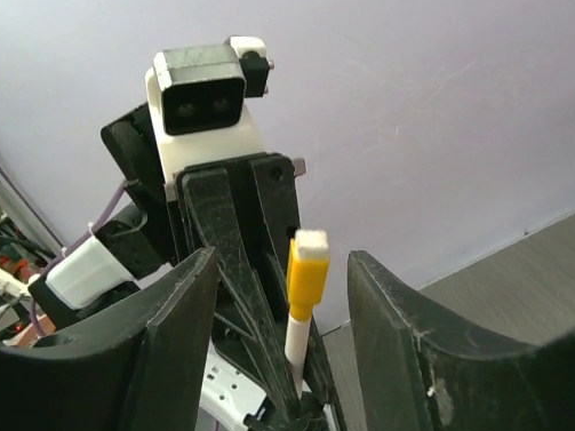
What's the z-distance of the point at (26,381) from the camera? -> 1.8 in
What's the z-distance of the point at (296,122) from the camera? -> 28.0 in
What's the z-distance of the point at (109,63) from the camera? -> 25.5 in
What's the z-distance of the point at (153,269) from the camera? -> 14.5 in
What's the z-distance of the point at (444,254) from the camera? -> 32.8 in
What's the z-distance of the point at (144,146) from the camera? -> 11.8 in
